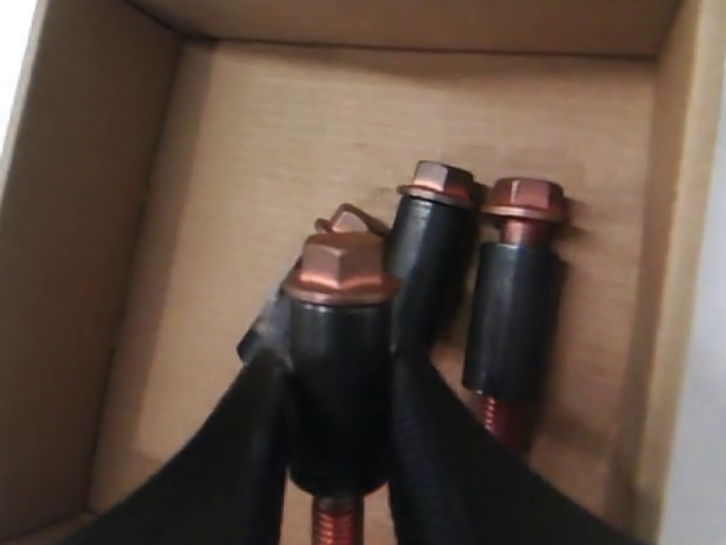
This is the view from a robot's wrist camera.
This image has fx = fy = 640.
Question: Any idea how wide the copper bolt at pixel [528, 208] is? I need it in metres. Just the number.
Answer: 0.019

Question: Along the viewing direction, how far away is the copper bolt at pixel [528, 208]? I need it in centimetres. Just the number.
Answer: 14.7

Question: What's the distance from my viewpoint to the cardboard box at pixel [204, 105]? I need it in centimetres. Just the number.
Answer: 19.9

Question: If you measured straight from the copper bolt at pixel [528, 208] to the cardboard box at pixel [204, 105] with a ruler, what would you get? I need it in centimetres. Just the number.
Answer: 10.5

